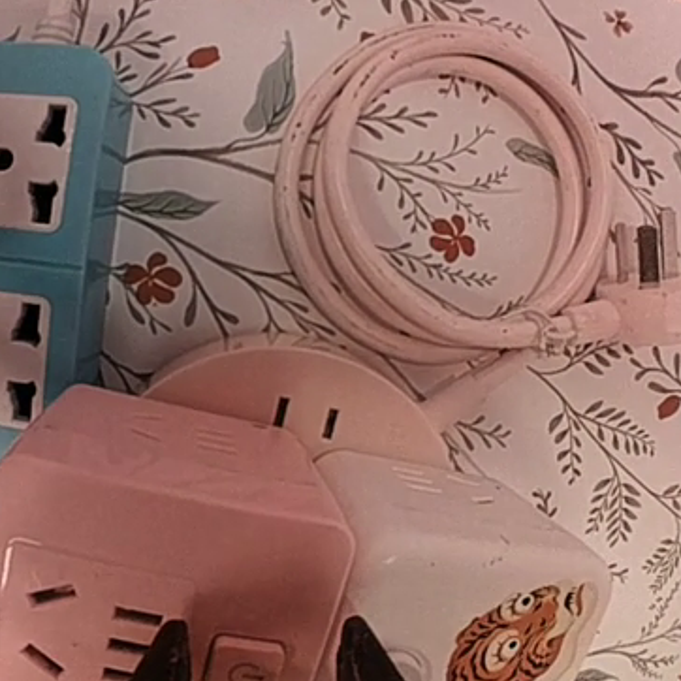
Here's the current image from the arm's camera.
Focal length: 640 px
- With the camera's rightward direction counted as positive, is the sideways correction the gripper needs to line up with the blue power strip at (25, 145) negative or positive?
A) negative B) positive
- A
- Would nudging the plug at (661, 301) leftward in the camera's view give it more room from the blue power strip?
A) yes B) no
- B
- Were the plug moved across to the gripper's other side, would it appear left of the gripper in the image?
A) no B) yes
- B
